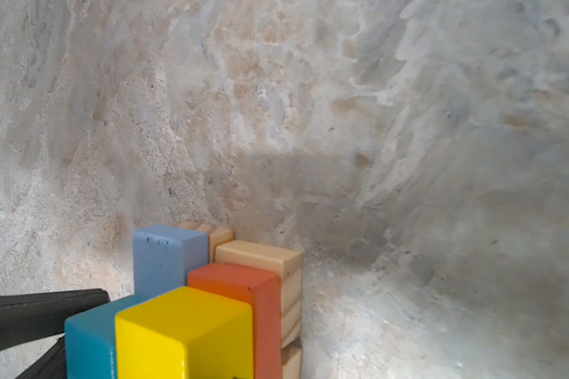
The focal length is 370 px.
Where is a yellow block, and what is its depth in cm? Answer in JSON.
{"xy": [184, 337], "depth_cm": 9.4}
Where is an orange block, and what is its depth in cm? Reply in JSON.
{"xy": [239, 282], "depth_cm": 11.8}
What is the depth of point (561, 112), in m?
0.089
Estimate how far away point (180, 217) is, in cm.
17.2
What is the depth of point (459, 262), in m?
0.104
